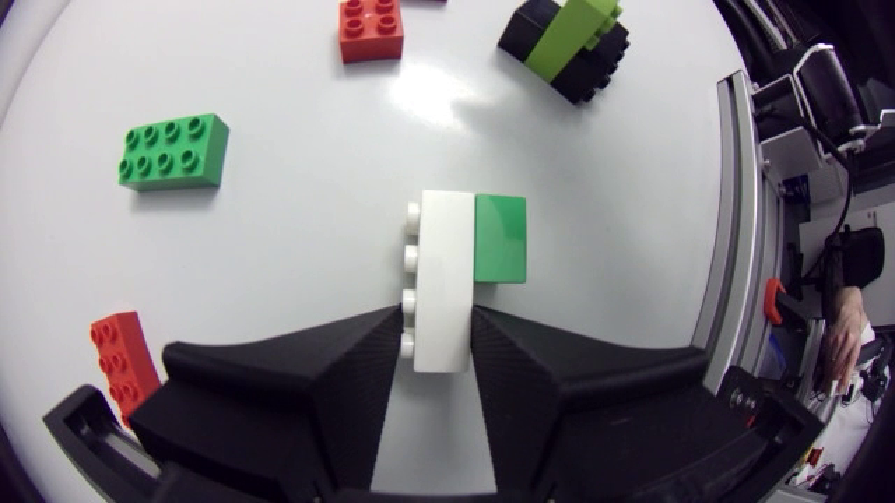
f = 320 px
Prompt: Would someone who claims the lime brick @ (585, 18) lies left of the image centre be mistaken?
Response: yes

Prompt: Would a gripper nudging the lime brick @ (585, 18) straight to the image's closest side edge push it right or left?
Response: right

